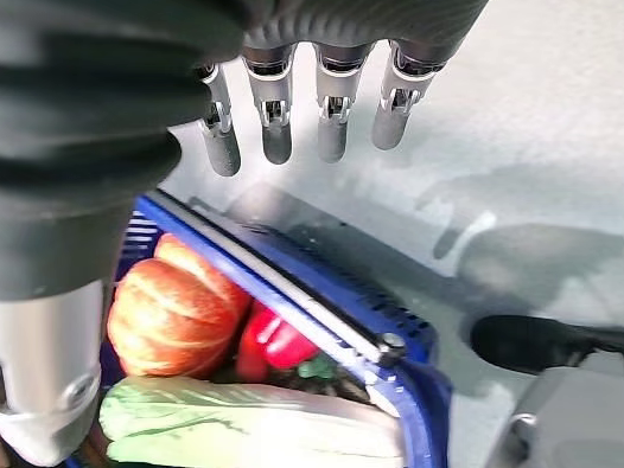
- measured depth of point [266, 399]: 39.7 centimetres.
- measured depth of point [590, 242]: 51.0 centimetres.
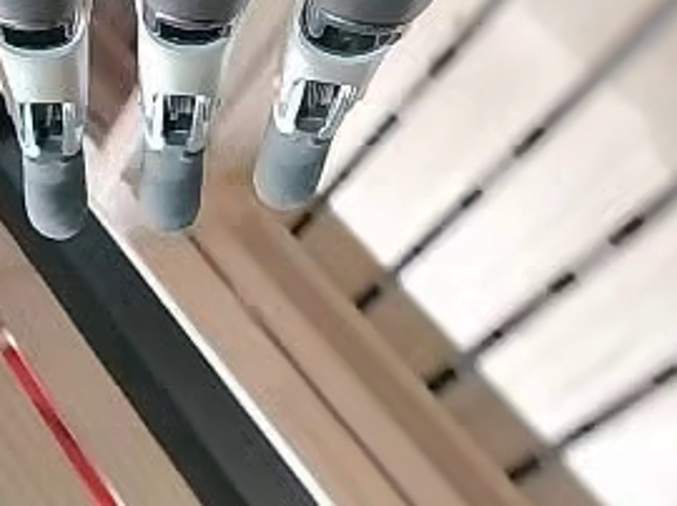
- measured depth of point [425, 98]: 58.9 centimetres.
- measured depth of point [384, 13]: 13.3 centimetres.
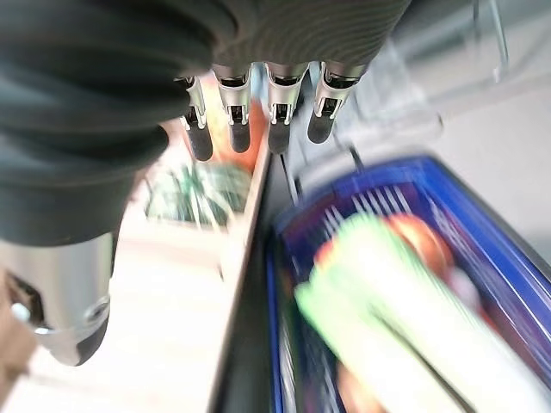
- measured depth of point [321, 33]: 7.0 centimetres.
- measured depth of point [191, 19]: 5.1 centimetres.
